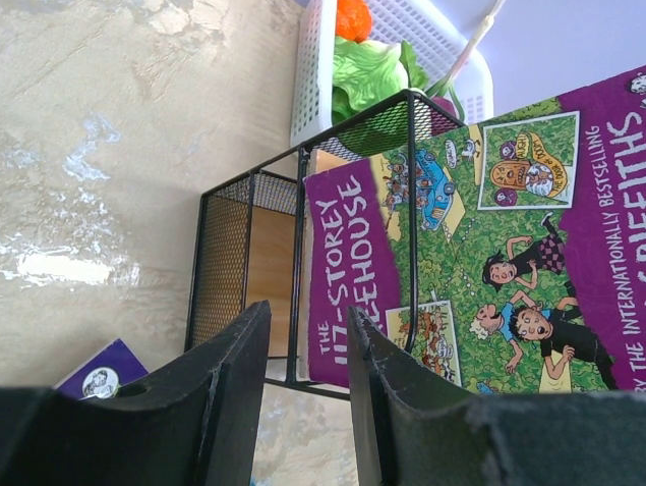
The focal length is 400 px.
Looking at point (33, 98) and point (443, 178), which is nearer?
point (443, 178)

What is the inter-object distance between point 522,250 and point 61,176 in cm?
32.8

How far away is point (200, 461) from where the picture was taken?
66 millimetres

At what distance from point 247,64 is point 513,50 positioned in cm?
40.7

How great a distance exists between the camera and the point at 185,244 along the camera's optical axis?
1.221ft

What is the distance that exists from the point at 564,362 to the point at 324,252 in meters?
0.145

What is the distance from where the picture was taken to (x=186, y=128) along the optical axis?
15.11 inches

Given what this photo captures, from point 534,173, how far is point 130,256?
1.018ft

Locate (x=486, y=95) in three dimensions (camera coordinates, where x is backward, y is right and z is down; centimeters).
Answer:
(-61.2, 25.6, -23.0)

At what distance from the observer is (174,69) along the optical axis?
38.1 cm

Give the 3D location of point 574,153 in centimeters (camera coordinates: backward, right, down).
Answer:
(-14.9, 9.6, -3.4)

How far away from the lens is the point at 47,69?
31.2 centimetres

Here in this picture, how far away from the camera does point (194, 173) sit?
0.385 metres

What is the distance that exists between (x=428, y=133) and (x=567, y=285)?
13.6cm

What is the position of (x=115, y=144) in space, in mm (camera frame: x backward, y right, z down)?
(-340, -178, -84)

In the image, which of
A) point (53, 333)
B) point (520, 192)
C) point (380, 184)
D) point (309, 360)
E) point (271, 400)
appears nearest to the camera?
point (520, 192)

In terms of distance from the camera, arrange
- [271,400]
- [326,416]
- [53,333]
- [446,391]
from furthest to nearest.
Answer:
[326,416] > [271,400] > [53,333] > [446,391]

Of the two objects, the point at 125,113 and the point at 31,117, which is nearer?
the point at 31,117

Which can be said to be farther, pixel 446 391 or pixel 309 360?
pixel 309 360

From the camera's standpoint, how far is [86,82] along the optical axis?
0.329m

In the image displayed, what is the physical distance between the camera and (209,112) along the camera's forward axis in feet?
1.318

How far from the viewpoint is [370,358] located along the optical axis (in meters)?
0.092

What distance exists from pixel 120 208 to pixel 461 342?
0.294m
